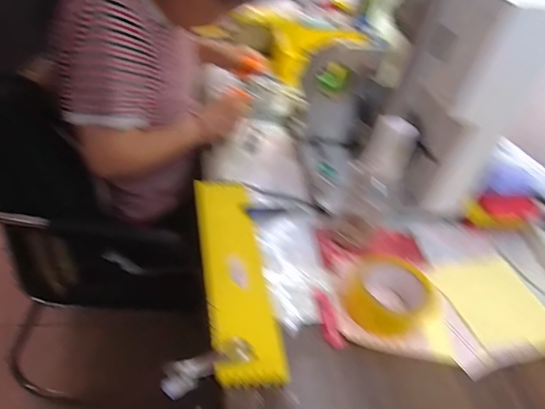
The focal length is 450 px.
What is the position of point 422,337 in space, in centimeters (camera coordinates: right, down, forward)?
(19.0, 17.4, 59.7)

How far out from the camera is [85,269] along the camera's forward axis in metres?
0.892

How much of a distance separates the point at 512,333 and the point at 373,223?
23.0 centimetres

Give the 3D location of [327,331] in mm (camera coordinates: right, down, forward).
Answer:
(69, 165, 582)

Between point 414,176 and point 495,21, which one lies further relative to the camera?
point 414,176

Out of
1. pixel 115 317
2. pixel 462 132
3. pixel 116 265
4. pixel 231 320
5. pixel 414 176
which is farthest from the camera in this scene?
pixel 115 317

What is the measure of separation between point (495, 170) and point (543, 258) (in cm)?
16.1

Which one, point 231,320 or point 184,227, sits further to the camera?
point 184,227

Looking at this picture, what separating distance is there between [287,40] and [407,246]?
1.983 feet

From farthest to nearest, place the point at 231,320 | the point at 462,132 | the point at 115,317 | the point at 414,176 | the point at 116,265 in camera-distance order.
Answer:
the point at 115,317 > the point at 116,265 > the point at 414,176 > the point at 462,132 > the point at 231,320

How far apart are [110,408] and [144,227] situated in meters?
0.572

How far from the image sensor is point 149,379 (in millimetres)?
1151

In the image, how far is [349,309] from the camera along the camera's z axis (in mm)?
616

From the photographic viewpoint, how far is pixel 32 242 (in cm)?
79.7

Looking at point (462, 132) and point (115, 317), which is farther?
point (115, 317)

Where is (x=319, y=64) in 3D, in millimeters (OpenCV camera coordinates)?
(76, -239, 806)

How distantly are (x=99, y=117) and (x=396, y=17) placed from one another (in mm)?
545

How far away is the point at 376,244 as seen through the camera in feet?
2.310

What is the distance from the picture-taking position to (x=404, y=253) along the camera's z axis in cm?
70.8

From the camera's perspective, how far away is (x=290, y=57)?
3.658 ft

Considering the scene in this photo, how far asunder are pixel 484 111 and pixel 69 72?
0.605 meters

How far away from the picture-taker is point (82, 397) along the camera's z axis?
1.112 meters

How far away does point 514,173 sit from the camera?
0.751m
